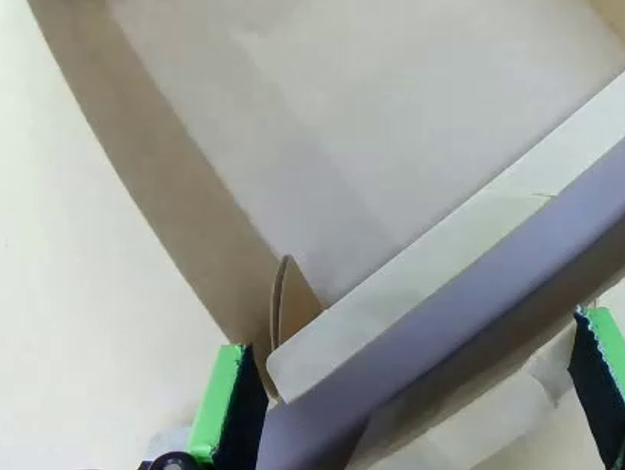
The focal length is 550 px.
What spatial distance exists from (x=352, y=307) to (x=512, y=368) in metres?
0.048

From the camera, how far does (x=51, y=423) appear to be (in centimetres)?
18.1

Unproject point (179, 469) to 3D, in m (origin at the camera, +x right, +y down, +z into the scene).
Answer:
(-0.025, 0.043, 0.094)

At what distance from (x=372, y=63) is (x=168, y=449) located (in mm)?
189

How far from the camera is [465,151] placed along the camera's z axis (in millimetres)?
230

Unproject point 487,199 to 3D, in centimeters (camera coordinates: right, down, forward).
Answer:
(4.7, -0.9, 14.3)

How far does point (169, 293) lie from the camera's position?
170mm

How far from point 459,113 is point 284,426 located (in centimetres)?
16.4

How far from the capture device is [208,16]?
0.849 ft

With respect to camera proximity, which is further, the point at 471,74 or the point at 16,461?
the point at 471,74

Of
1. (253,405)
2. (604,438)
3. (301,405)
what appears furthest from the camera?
(301,405)

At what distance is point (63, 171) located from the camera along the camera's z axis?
17.9 cm

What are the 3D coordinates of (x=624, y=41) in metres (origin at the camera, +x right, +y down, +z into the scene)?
(0.139, -0.086, 0.210)

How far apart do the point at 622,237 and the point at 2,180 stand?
0.751 feet

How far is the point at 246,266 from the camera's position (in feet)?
0.706

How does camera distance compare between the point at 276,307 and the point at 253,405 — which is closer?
the point at 253,405

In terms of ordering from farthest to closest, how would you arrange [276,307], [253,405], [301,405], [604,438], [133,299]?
[301,405]
[276,307]
[133,299]
[253,405]
[604,438]

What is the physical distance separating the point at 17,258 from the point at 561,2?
0.252 meters

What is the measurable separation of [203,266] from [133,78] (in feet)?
0.373

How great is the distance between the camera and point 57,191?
0.589ft

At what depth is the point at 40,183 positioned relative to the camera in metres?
0.182

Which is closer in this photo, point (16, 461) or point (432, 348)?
point (16, 461)

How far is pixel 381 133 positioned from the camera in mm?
239
